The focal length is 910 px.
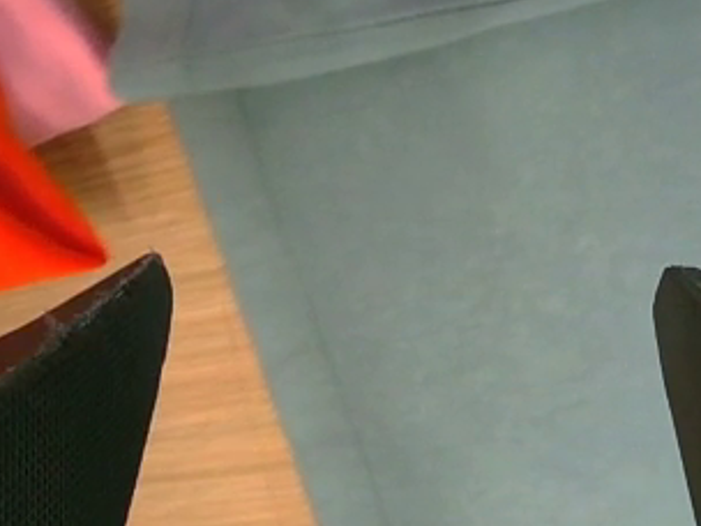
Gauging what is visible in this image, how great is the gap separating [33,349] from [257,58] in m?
0.139

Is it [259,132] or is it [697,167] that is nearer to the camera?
[697,167]

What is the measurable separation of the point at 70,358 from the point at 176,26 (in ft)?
0.495

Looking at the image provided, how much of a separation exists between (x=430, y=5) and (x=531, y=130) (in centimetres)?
4.3

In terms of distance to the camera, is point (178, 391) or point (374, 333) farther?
point (178, 391)

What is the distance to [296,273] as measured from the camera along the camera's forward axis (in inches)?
11.21

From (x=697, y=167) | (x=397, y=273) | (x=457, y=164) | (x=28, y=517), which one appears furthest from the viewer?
(x=397, y=273)

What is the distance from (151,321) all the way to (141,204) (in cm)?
15.3

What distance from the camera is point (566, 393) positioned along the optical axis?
10.77 inches

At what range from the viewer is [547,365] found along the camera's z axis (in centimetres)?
27.1

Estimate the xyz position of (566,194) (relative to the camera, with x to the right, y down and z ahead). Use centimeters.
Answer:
(6.0, -1.9, 24.6)

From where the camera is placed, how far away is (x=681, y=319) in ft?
0.441

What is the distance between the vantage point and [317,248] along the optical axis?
0.279 metres

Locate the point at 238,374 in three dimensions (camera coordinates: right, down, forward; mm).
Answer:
(-36, 36, 309)

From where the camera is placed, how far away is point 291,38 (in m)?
0.231

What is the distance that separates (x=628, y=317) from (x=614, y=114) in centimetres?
6.1

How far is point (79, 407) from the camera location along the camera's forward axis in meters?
0.116

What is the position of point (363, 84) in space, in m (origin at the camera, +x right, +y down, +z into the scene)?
(0.004, -0.050, 0.250)

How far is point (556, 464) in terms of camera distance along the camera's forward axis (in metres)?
0.286

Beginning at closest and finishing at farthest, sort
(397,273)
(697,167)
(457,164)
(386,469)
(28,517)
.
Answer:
(28,517), (697,167), (457,164), (397,273), (386,469)

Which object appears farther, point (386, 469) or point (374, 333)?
point (386, 469)

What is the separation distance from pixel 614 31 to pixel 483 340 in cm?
10.1

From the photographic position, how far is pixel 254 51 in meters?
0.232
